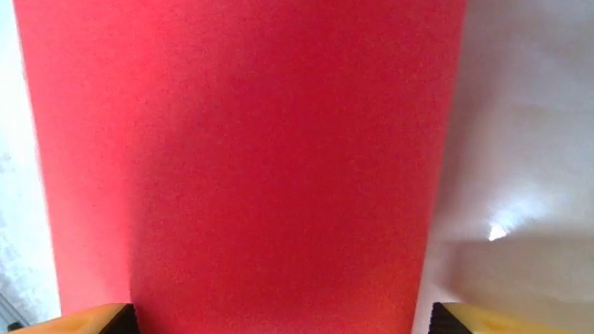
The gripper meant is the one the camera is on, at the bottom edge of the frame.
How far would the fingers have to move in a straight line to touch the red sheet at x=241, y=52 in centimeters? Reply in plain English.
=> 5.8cm away.
